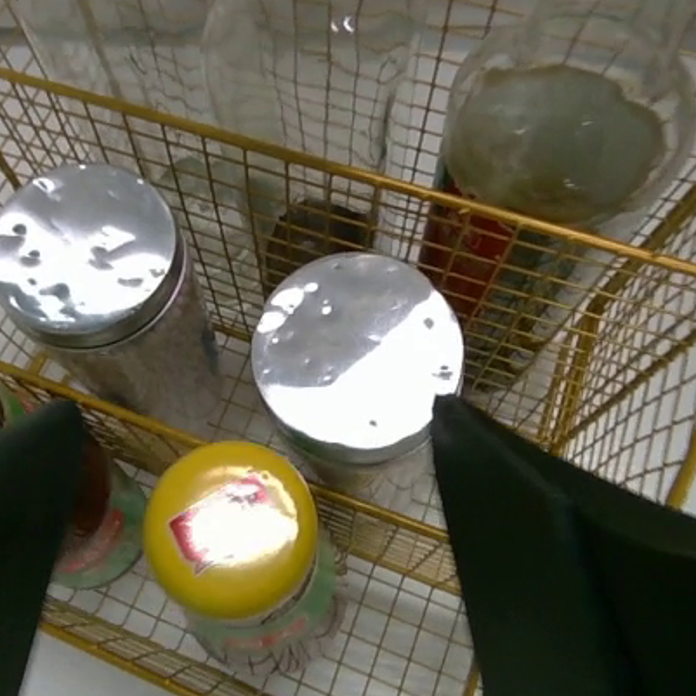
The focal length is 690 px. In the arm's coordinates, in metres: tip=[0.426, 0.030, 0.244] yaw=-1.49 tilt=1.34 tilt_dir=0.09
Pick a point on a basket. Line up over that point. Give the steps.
Basket: pixel (316, 167)
Where the gripper would land: (302, 555)
Gap right in the picture ≈ 0.016 m
Gap up in the picture ≈ 0.072 m
Picture right, in the arm's axes = (cos(yaw), sin(yaw)) = (cos(-1.49), sin(-1.49)) = (0.081, -0.997)
Picture up, in the arm's axes = (-sin(yaw), cos(yaw)) = (0.997, 0.081)
Move = gap right * picture right + gap up * picture up = 0.016 * (0.081, -0.997) + 0.072 * (0.997, 0.081) = (0.073, -0.010) m
New position = tip + move = (0.426, 0.030) + (0.073, -0.010) = (0.499, 0.020) m
Length of the move = sqrt(0.073^2 + (-0.010)^2) = 0.074 m
Lined up before moving (within 0.02 m)? 0.074 >= 0.02, so no
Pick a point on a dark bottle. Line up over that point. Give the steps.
Dark bottle: pixel (571, 127)
Where the gripper would land: (302, 555)
Gap right in the picture ≈ 0.085 m
Gap up in the picture ≈ 0.078 m
Picture right, in the arm's axes = (cos(yaw), sin(yaw)) = (cos(-1.49), sin(-1.49)) = (0.081, -0.997)
Picture up, in the arm's axes = (-sin(yaw), cos(yaw)) = (0.997, 0.081)
Move = gap right * picture right + gap up * picture up = 0.085 * (0.081, -0.997) + 0.078 * (0.997, 0.081) = (0.085, -0.078) m
New position = tip + move = (0.426, 0.030) + (0.085, -0.078) = (0.511, -0.048) m
Length of the move = sqrt(0.085^2 + (-0.078)^2) = 0.115 m
Lined up before moving (within 0.02 m)? 0.115 >= 0.02, so no
